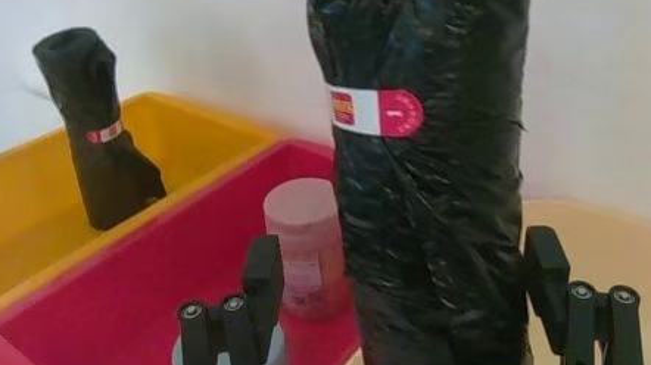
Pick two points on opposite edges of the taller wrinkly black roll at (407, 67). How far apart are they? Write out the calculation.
True size ≈ 4.3 cm
Edge pixels: (323, 69), (522, 65)
Apparent size = √((522 − 323)² + (69 − 65)²) = 199 px
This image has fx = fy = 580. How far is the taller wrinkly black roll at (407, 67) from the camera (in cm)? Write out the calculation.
Distance from the camera = focal length × true size ÷ apparent size = 580 × 4.3 ÷ 199 = 12.5 cm
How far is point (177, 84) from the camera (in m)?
0.560
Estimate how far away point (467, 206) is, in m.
0.128
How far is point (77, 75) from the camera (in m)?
0.402
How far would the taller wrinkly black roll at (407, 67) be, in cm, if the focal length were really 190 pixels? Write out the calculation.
Distance from the camera = focal length × true size ÷ apparent size = 190 × 4.3 ÷ 199 = 4.1 cm
